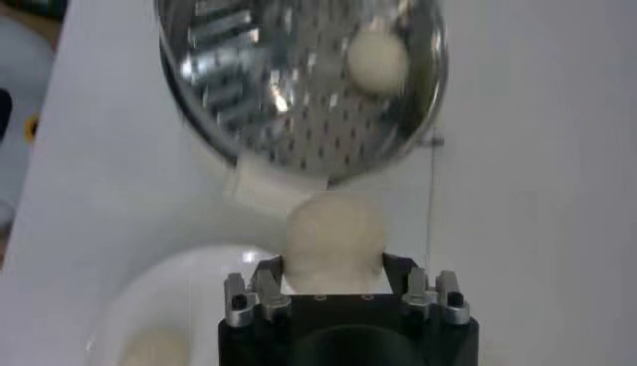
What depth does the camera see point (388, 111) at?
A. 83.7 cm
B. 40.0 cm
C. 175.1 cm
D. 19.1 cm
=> B.
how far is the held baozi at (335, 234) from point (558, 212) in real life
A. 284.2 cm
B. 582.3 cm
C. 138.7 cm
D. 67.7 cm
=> D.
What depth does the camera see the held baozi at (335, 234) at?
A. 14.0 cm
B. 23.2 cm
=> B.
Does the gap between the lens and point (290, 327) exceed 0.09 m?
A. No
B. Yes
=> B.
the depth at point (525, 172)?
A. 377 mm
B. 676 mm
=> B.
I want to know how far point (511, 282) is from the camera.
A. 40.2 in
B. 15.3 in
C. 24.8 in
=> C.
